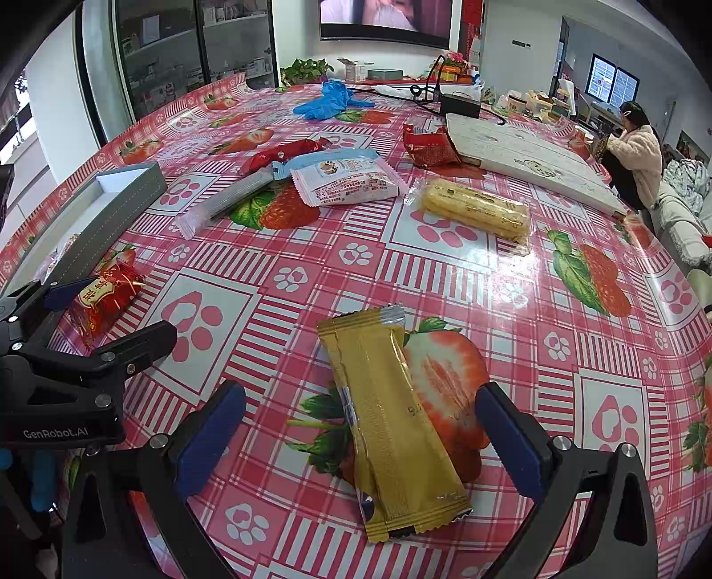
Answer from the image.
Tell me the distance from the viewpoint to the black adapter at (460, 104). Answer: About 0.326 m.
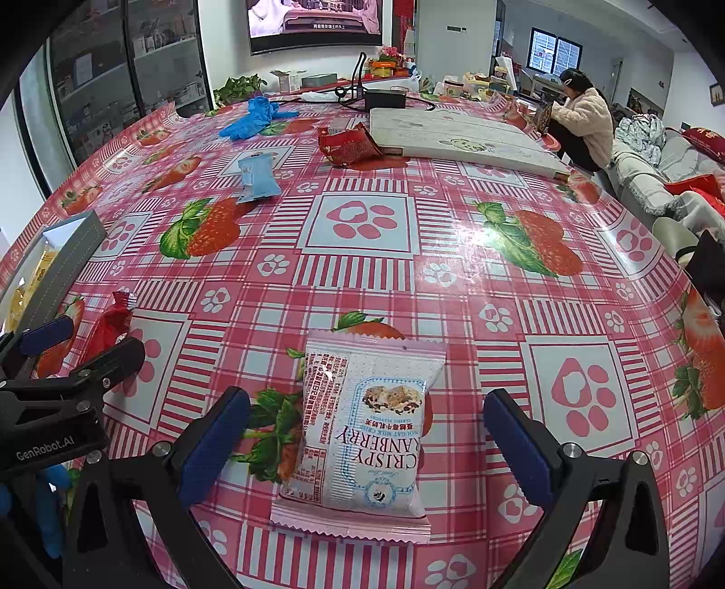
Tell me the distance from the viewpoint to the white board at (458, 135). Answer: About 0.278 m.
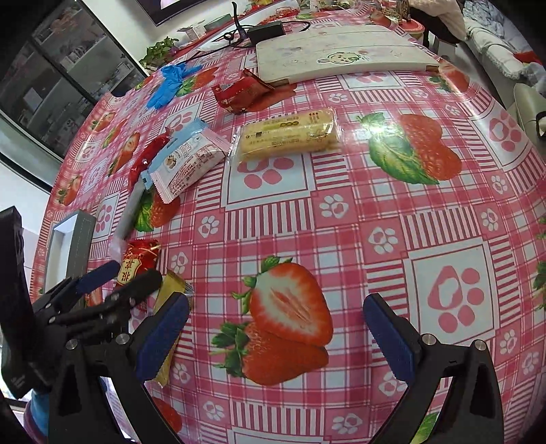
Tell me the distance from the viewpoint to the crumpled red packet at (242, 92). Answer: About 0.186 m.
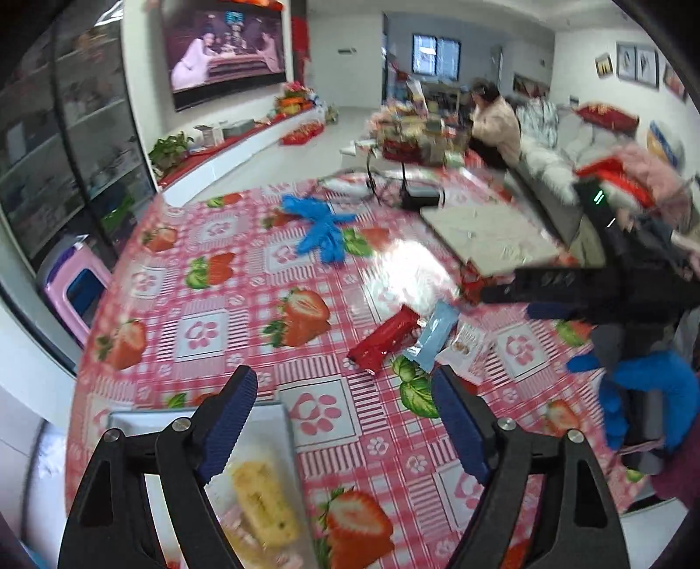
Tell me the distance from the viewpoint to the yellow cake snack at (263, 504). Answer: About 0.156 m.
